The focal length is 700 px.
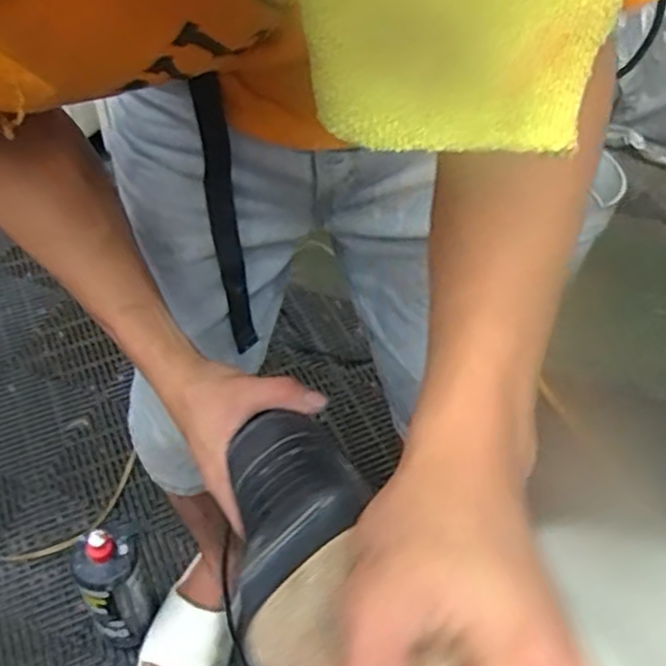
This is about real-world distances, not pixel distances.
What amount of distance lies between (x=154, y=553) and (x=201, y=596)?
0.607ft

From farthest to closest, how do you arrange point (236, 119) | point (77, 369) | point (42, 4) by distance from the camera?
point (77, 369)
point (236, 119)
point (42, 4)

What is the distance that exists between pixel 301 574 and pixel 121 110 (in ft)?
1.45

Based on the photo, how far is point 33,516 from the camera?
3.756ft

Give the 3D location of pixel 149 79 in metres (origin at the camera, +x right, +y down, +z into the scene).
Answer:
(-0.086, -0.118, 0.325)

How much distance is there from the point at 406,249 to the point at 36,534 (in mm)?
847

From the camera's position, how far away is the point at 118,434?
4.124ft

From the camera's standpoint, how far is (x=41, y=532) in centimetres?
112.8

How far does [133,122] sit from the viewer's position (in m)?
0.58

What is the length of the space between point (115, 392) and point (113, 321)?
2.843 feet

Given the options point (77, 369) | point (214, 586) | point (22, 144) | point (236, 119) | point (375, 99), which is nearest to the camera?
point (375, 99)

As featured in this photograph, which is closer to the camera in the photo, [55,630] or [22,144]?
[22,144]

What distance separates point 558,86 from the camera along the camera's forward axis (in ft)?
0.69

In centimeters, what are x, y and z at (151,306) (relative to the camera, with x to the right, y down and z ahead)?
(-12.8, -1.9, 49.4)

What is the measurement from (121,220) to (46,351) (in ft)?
3.17

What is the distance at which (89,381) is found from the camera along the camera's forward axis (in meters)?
1.32

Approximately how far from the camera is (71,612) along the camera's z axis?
103.5 cm

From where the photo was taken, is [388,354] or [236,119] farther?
[388,354]

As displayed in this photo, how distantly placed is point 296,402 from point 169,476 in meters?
0.31

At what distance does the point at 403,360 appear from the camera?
2.260 feet

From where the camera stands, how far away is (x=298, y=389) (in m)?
0.45

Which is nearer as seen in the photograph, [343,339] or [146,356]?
[146,356]

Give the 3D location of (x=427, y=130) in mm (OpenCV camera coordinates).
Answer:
(27, -59, 203)
